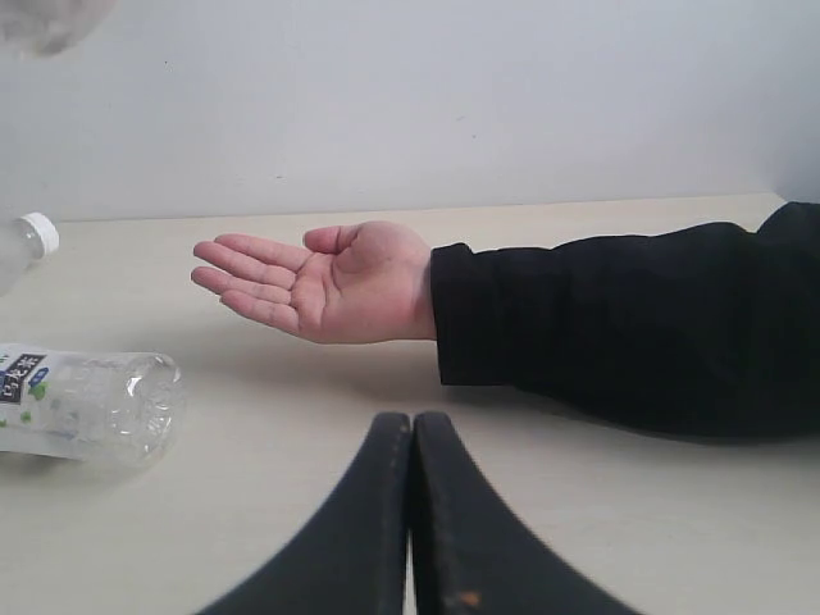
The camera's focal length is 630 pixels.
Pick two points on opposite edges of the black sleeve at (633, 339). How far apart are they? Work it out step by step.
Actual span ≈ 11.5 cm
Endpoints: (624, 236), (642, 428)
Span in pixels = √((642 - 624)² + (428 - 236)²) = 193 px
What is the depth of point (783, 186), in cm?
70.7
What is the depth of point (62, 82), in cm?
61.4
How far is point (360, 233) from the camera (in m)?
0.397
